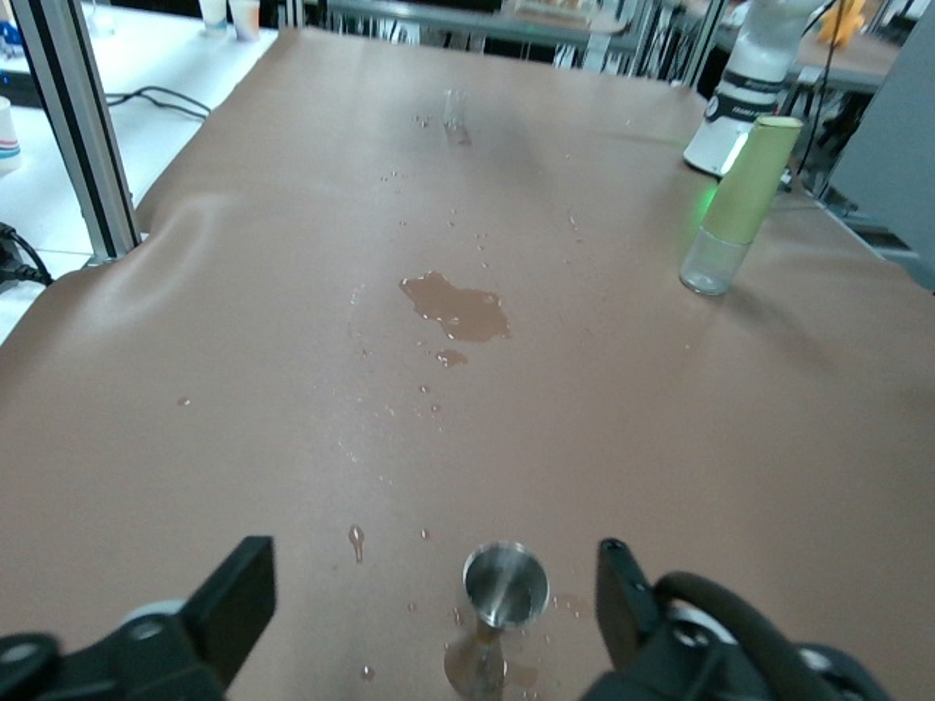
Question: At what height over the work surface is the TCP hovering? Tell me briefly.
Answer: The tips are 25.4 cm up.

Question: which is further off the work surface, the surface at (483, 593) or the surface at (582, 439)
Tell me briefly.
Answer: The surface at (483, 593) is higher.

